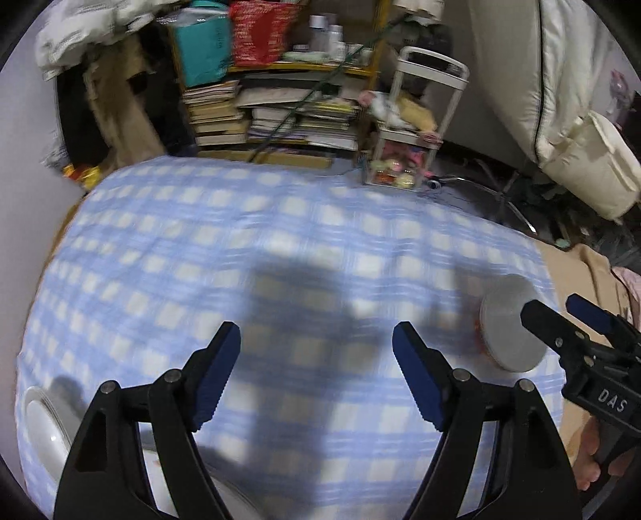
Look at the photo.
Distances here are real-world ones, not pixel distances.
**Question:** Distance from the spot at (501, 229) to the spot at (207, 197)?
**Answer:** 463mm

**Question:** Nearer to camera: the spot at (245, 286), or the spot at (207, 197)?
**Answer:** the spot at (245, 286)

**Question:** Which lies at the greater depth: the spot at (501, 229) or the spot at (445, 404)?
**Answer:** the spot at (501, 229)

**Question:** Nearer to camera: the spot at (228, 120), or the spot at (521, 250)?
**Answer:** the spot at (521, 250)

